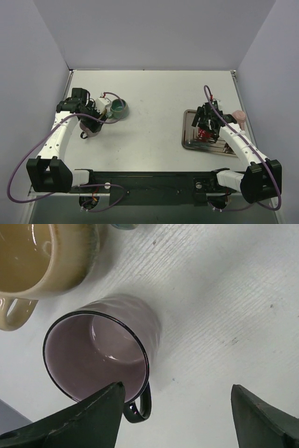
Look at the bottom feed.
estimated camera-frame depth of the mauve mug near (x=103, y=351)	0.282 m
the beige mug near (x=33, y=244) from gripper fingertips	0.196 m
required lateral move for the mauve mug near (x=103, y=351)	left
